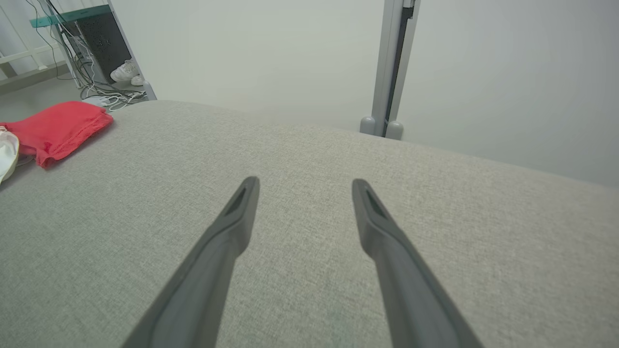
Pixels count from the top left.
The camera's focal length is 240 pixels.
For this photo, is the black cabinet at 104,48 or the grey post at 392,62 closer to the camera?
the grey post
point 517,155 vs point 203,256, which is further away
point 517,155
Are the camera and point 68,186 separated by more than 10 centimetres? Yes or no?
yes
Find how much deeper point 336,44 is than point 59,135 in this image. [centimetres] A rough figure will do. Don't use digits.
twenty-two centimetres
What distance separates point 352,154 from the camera in centimetres? A rough figure will do. Don't use digits.
twenty-nine centimetres
Is point 331,103 more than 40 centimetres from where the picture was taken? Yes or no?
yes
